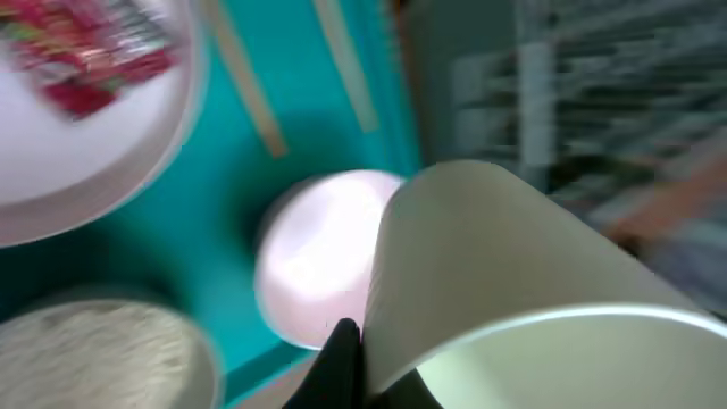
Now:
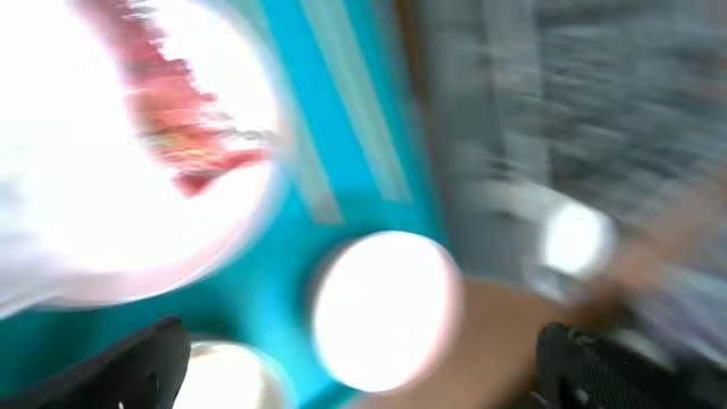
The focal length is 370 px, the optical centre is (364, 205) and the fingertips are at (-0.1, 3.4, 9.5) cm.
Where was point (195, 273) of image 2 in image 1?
[105, 210]
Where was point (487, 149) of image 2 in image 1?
[494, 69]
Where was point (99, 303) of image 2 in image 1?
out of view
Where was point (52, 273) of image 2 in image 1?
out of view
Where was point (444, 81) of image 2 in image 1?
out of view
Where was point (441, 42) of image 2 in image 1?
out of view
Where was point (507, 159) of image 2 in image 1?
[518, 86]
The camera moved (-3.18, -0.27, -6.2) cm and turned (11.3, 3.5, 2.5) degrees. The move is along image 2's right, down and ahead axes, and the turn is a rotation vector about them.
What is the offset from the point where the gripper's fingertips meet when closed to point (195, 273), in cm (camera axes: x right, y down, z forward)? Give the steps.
Match in image 1: (105, 210)
Lens distortion: small
Without the rotation = (105, 210) rotated by (-11.3, -3.5, -2.5) degrees = (64, 299)
Parallax in x = 64 − 195 = -131 px
Pixels from centre = 64 − 364 = -300 px
Depth = (focal length × move right − pixels from centre × move ahead) ÷ parallax = (370 × (-3.18) − (-300) × (-6.2)) ÷ (-131) = (-1176.6 − 1860) ÷ (-131) = -3036.6 ÷ (-131) = 23.2 cm
Right of the camera = (x − centre x) × depth ÷ focal length = (195 − 364) × 23.2 ÷ 370 = -10.6 cm
Down from the camera = (y − centre y) × depth ÷ focal length = (273 − 205) × 23.2 ÷ 370 = 4.3 cm
Offset = (right, down, depth) − fingertips = (-10.6, 4.3, 23.2) − (-0.1, 3.4, 9.5) = (-10.5, 0.9, 13.7) cm
Is that point where the fingertips would close? no
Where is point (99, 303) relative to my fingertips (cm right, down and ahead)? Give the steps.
Match in image 1: out of view, so can't triangulate
Depth ≈ 20.3 cm
Right of the camera ≈ -14.8 cm
Down from the camera ≈ 5.5 cm
Offset = (right, down, depth) − fingertips = (-14.8, 5.5, 20.3) − (-0.1, 3.4, 9.5) = (-14.7, 2.1, 10.8) cm
Is that point where the fingertips would close? no
